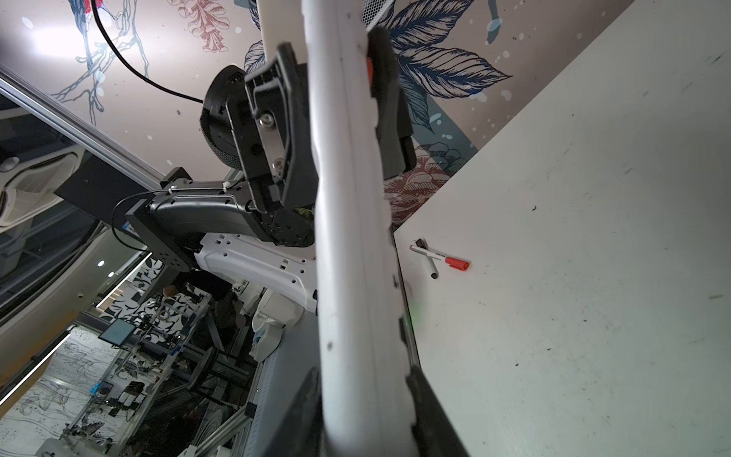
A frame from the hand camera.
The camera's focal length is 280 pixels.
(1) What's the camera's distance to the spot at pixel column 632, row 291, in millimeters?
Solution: around 266 millimeters
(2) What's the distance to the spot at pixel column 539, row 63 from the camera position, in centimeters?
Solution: around 58.4 centimeters
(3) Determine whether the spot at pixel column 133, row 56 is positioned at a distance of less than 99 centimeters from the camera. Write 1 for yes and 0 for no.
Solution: 1
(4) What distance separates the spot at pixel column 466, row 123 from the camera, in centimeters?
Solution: around 64.0 centimeters
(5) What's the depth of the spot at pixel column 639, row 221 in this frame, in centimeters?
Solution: around 29.2 centimeters
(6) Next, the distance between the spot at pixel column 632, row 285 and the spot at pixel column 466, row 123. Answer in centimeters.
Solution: around 46.3 centimeters
